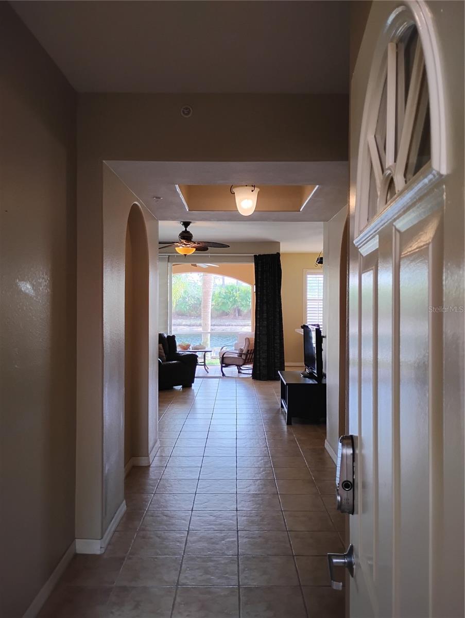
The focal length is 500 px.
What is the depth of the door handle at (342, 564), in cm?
114.1
